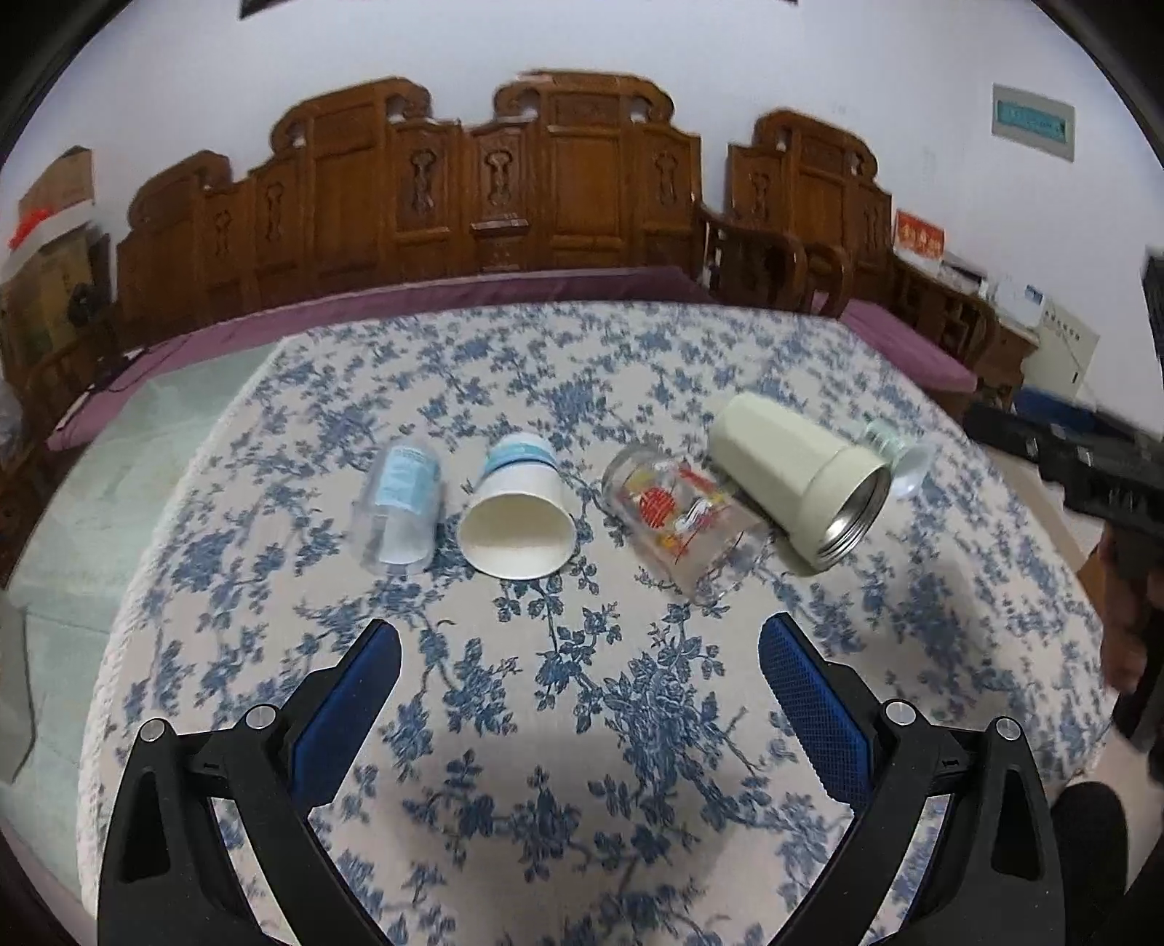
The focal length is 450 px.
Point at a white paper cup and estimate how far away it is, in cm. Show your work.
Position in the image: (519, 527)
Endpoints: (475, 489), (577, 533)
Size in pixels = √((577 - 475)² + (533 - 489)²) = 111 px
Actual size ≈ 6.5 cm
Distance = focal length × actual size / size in pixels = 450 × 6.5 / 111 = 26.4 cm
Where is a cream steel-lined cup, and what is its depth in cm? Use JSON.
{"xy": [795, 479], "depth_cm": 27.3}
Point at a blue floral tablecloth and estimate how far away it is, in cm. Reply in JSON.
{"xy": [583, 728], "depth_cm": 21.3}
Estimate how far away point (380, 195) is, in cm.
98.2
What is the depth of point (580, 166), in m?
1.030
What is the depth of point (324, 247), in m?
1.027
